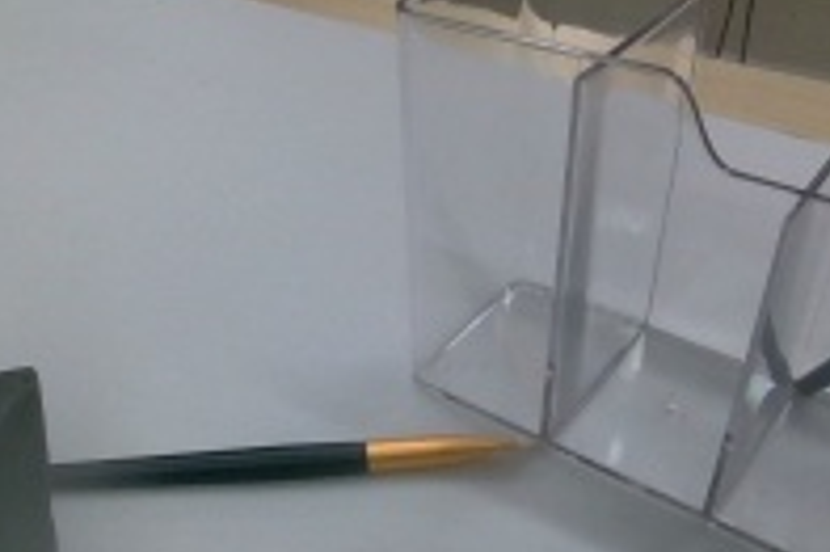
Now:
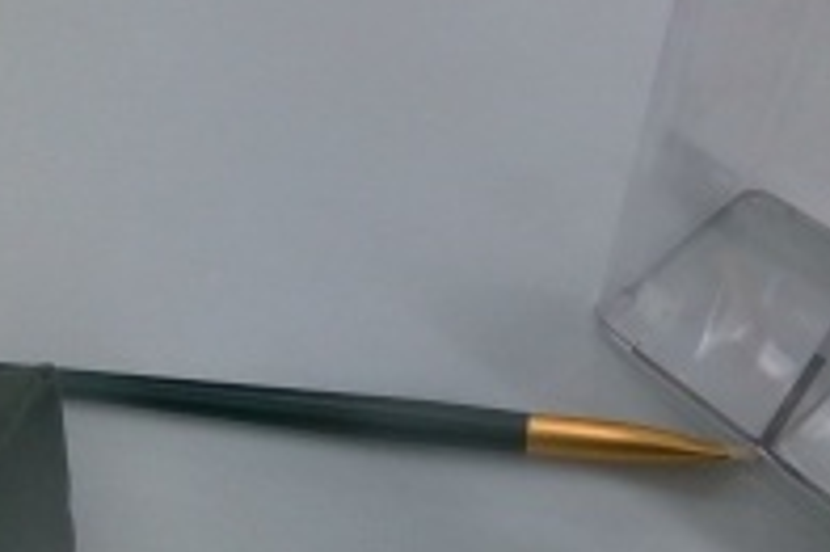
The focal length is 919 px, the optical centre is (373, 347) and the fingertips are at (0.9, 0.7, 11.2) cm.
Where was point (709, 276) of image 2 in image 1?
[495, 340]
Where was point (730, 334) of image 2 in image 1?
[517, 375]
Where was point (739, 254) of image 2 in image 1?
[515, 323]
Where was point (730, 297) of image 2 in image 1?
[514, 351]
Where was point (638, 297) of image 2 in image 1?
[442, 360]
